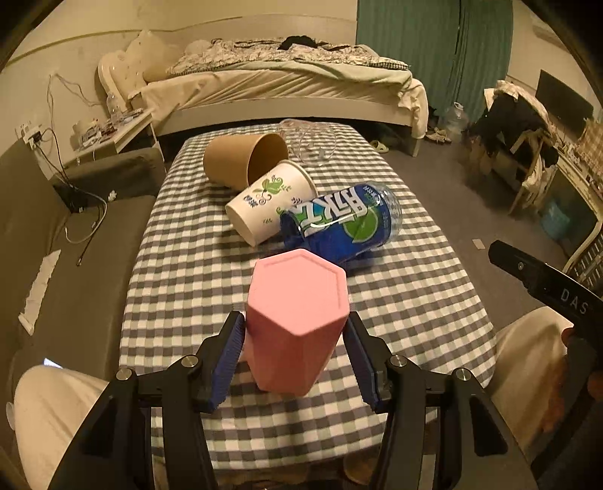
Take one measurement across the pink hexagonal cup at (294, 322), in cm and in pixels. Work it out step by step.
Actual size ≈ 4.6 cm
Opposite edges: (245, 312), (341, 332)
Size in the image = √((341 - 245)² + (332 - 312)²) = 98 px
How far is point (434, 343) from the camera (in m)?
0.180
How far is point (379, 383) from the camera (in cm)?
6.7
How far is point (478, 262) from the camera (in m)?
0.878
